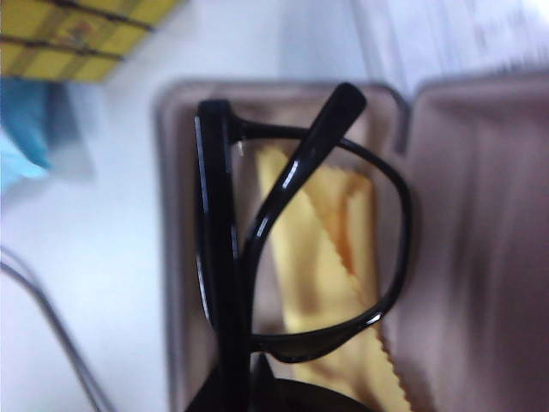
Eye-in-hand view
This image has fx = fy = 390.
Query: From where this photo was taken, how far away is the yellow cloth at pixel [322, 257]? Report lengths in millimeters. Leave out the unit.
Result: 107
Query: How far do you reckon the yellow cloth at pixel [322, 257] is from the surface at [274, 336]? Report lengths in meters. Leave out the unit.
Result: 0.026
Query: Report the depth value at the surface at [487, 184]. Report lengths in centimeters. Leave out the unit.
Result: 9.6
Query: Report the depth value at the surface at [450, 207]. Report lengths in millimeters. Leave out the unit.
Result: 102
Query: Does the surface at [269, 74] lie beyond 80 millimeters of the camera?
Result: yes
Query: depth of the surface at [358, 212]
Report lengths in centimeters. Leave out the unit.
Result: 10.9
